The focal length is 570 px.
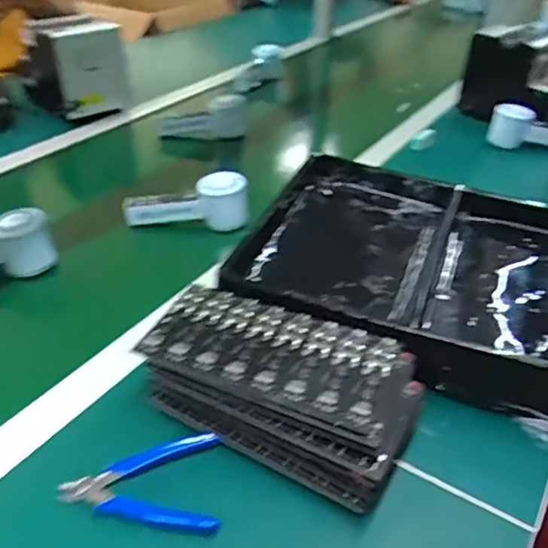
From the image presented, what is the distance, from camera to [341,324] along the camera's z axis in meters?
0.486

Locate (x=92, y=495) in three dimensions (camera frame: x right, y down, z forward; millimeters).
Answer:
(-132, 160, 415)

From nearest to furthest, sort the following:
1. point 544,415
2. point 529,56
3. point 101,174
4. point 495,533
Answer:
1. point 495,533
2. point 544,415
3. point 529,56
4. point 101,174

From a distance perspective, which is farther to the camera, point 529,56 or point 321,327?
point 529,56

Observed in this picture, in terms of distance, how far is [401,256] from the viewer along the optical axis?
2.075 feet

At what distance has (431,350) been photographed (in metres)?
0.479

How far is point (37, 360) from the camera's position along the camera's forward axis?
0.999 m

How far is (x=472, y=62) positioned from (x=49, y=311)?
2.838 ft

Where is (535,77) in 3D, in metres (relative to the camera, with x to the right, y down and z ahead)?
(0.457, -0.344, 1.003)

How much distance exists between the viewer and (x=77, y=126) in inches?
40.89

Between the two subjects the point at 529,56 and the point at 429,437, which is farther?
the point at 529,56

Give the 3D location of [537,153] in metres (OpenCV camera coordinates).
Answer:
(0.420, -0.192, 0.912)

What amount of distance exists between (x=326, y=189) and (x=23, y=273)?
0.380 m

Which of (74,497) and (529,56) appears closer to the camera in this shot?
(74,497)

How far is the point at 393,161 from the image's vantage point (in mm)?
1165

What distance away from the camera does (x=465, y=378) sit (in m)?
0.483

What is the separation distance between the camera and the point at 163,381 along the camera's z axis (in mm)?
462

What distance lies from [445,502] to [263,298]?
0.221 m

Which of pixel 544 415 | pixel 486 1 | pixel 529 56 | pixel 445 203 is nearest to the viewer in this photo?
pixel 544 415

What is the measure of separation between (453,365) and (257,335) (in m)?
0.166

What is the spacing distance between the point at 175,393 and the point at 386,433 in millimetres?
170

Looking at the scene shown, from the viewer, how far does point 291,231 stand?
700mm

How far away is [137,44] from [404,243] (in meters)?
1.409
